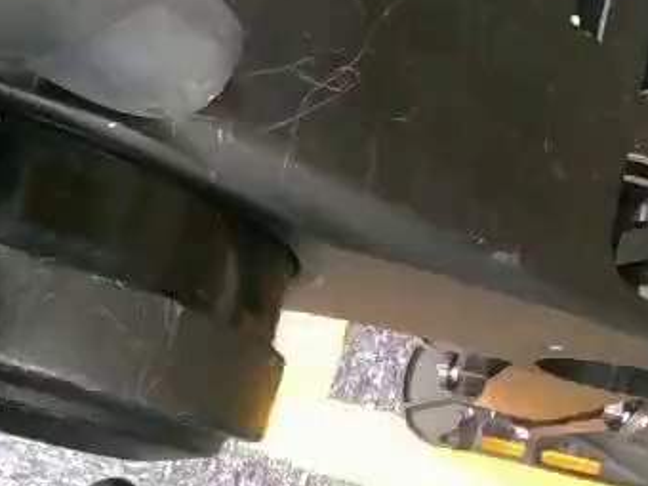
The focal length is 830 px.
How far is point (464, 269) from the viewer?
0.16 meters

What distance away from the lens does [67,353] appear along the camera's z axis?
11.7 cm

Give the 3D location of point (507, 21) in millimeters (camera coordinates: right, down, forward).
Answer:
(35, -43, 170)

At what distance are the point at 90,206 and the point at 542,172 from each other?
0.310 feet

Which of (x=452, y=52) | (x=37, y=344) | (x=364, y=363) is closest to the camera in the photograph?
(x=37, y=344)

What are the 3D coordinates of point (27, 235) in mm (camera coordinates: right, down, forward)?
(-44, -1, 119)

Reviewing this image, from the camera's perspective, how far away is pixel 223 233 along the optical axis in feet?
0.46

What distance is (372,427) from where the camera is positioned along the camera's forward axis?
0.97 meters

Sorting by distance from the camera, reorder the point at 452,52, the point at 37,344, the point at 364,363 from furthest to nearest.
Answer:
the point at 364,363, the point at 452,52, the point at 37,344

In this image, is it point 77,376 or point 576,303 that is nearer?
point 77,376

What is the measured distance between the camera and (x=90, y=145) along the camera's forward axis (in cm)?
12.4

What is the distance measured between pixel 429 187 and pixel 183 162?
0.05 m

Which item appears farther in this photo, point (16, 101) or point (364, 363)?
point (364, 363)

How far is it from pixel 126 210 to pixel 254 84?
2.8cm

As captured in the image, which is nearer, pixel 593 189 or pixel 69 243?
pixel 69 243

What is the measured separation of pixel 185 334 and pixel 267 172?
1.16 inches

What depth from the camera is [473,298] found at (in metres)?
0.18

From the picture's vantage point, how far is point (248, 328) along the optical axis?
0.15 metres

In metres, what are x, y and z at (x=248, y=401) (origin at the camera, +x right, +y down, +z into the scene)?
(-0.014, 0.028, 0.144)

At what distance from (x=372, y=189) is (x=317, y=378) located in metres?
0.88

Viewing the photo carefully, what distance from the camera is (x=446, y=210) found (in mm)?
157

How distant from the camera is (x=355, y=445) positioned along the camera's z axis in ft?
3.21

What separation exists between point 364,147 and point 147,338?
5.0cm
